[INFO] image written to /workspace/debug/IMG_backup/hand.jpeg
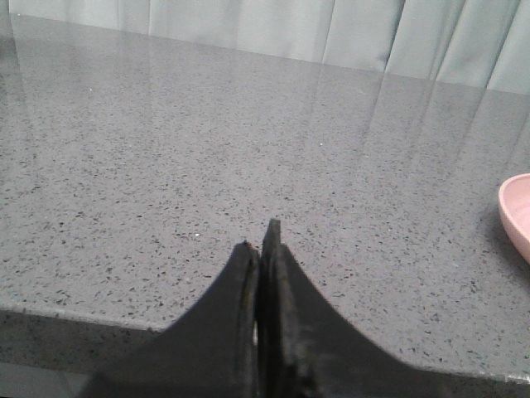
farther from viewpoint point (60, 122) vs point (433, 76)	Point (433, 76)
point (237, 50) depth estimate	73.3 centimetres
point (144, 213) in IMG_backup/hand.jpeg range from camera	25.5 centimetres
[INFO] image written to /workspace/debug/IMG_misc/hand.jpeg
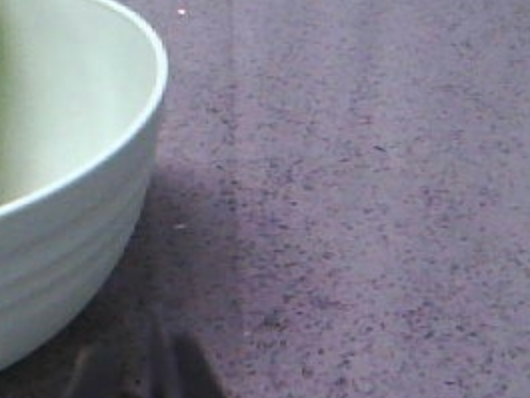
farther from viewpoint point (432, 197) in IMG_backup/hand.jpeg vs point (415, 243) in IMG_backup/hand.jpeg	Point (432, 197) in IMG_backup/hand.jpeg
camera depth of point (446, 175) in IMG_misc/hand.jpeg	44.9 centimetres
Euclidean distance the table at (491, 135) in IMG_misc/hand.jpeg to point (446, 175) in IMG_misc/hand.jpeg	4.4 centimetres
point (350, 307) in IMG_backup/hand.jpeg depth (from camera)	20.8 centimetres
